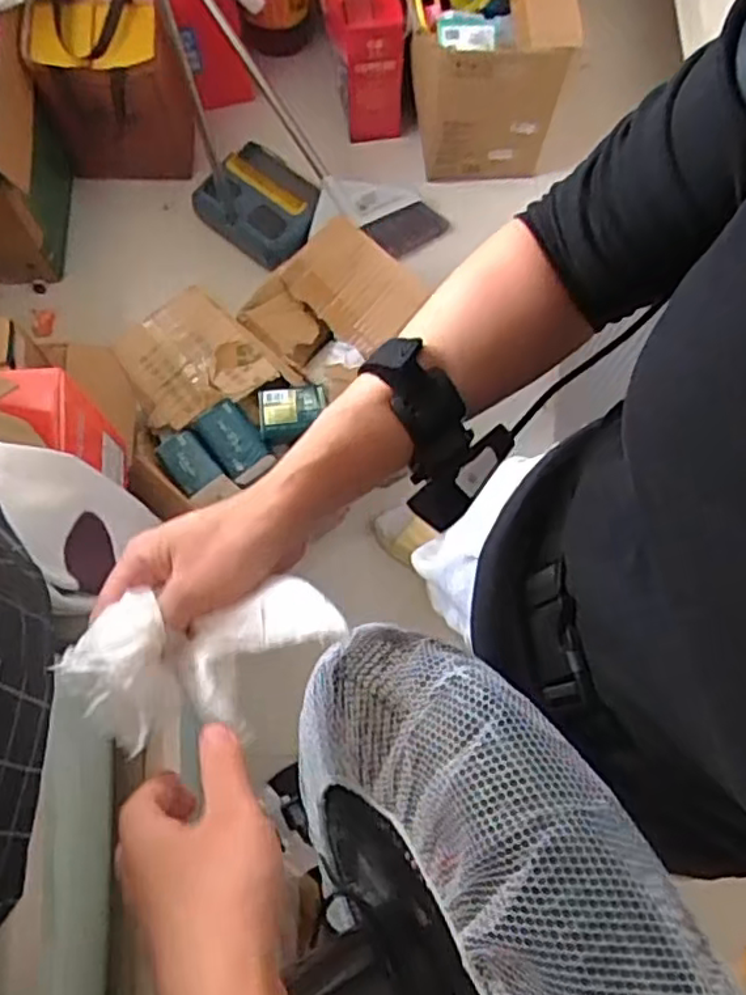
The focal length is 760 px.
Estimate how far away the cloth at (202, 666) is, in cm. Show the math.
Edge pixels: (129, 758), (312, 585)
True size ≈ 12.7 cm
Apparent size = sqrt((312 - 129)^2 + (758 - 585)^2) = 252 px
Distance = focal length * true size / apparent size = 760 * 12.7 / 252 = 38.3 cm
